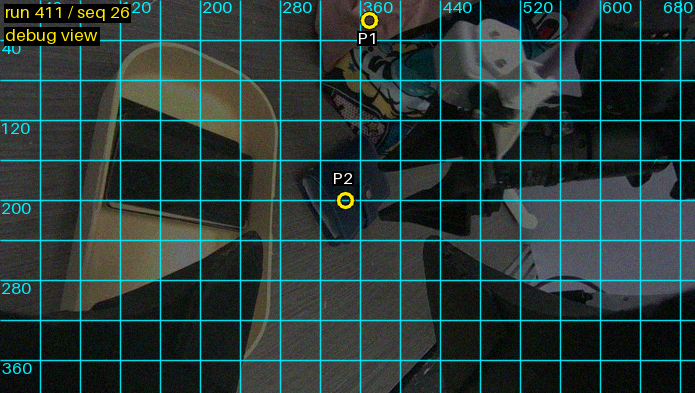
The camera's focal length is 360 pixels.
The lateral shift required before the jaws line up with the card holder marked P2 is 1mm right.
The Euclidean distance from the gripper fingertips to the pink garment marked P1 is 220mm.
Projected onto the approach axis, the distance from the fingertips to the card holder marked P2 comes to 130mm.
